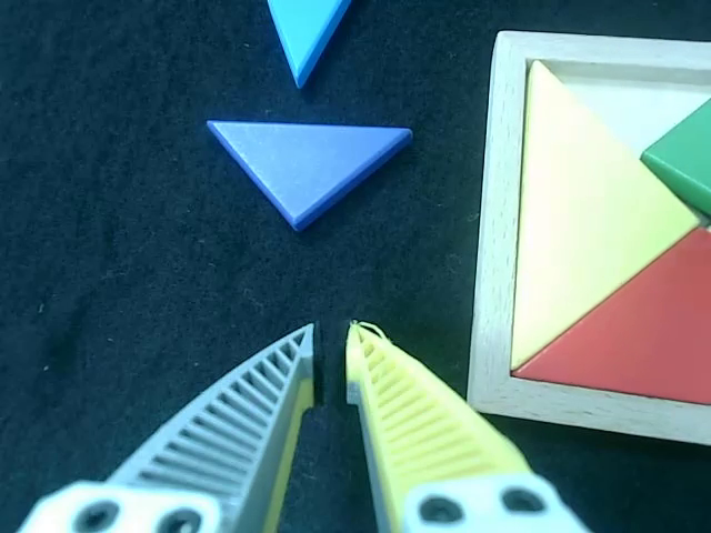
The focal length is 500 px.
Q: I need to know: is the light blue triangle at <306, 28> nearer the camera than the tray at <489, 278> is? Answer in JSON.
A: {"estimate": false}
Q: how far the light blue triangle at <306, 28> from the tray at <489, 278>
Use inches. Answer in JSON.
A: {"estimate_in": 4.0}
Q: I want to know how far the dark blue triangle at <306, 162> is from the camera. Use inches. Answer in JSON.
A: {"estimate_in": 6.1}
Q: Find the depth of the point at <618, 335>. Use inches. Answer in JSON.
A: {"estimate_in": 5.5}
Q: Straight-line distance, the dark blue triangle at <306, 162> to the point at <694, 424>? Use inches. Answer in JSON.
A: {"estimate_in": 5.1}
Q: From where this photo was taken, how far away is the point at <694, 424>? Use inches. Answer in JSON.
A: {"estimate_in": 5.2}
